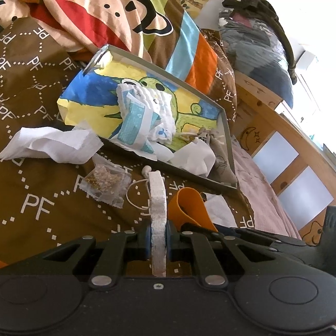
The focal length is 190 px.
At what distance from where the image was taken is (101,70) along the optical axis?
1.174 feet

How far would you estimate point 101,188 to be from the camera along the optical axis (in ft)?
0.711

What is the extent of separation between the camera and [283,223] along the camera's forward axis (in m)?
0.421

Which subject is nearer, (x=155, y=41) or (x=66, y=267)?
(x=66, y=267)

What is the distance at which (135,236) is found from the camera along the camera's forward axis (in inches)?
3.86

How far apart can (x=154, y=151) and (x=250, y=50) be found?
3.140 feet

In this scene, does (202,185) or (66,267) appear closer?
(66,267)

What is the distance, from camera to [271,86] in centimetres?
86.3

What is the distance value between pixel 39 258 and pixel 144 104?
0.317m

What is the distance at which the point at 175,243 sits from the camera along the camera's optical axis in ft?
0.311

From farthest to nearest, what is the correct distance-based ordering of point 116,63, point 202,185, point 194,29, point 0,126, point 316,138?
point 316,138, point 194,29, point 116,63, point 202,185, point 0,126

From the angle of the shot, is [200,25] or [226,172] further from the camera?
[200,25]

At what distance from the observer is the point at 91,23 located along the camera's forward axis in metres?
0.318

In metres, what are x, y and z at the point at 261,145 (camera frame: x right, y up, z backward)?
(0.362, 0.090, -0.681)

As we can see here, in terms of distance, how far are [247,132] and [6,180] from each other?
2.630 feet

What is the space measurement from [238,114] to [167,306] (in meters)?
0.884

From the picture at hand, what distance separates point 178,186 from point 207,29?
87.5cm

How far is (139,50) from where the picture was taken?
405 mm

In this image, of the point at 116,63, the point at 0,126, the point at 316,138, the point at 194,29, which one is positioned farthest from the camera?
the point at 316,138

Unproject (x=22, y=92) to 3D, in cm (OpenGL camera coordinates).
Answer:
(-24.6, 13.4, -24.1)

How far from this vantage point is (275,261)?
0.211 ft

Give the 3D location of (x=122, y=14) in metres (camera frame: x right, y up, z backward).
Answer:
(-0.106, 0.378, -0.348)

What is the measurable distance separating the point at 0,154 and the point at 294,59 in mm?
1468
